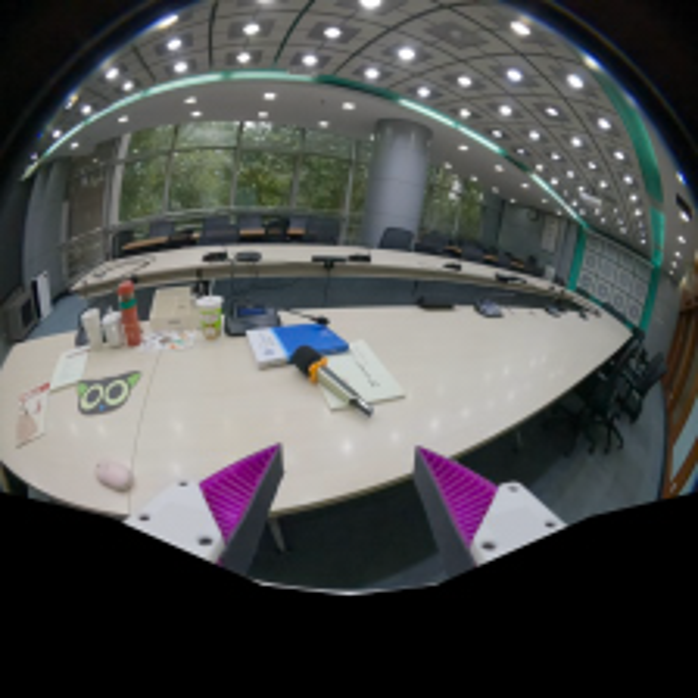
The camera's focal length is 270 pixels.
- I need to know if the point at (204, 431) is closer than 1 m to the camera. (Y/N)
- Y
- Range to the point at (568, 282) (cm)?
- Roughly 639.1 cm
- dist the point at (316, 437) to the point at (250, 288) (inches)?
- Roughly 111.7 in
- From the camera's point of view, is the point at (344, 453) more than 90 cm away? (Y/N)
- N
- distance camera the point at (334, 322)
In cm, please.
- Roughly 109.0 cm
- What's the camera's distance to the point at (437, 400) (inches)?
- Roughly 28.4 in
